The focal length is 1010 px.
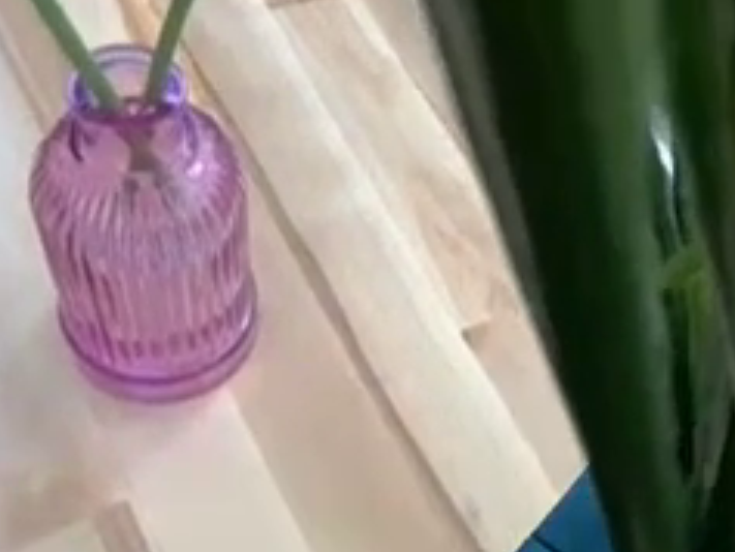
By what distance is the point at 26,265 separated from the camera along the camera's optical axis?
398 millimetres

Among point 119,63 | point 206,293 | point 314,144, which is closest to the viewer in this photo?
point 119,63

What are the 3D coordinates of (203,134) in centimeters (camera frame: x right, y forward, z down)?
(-4.4, 30.4, -4.0)

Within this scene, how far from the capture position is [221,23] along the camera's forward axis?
46.8cm

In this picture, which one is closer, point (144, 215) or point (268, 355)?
point (144, 215)

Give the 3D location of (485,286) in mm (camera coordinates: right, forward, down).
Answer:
(48, 410, 4)

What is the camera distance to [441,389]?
1.259 feet

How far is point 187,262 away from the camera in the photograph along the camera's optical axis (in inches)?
12.62

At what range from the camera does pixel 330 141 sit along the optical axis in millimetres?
441

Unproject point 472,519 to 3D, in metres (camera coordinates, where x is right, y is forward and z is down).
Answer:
(0.038, 0.358, 0.086)

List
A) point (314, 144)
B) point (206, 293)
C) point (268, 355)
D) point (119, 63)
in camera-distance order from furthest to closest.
point (314, 144), point (268, 355), point (206, 293), point (119, 63)

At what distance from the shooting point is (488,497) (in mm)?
362

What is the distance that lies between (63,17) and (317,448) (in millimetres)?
174

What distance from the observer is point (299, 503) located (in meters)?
0.357

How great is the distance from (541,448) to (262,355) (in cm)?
10.8

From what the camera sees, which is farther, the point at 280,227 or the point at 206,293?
the point at 280,227

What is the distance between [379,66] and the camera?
46.7 centimetres

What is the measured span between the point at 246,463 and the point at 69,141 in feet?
0.412

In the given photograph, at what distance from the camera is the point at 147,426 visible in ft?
1.206

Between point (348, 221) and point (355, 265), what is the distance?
21 millimetres

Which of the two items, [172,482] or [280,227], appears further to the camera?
[280,227]

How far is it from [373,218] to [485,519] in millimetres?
133

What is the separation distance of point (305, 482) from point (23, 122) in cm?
18.4
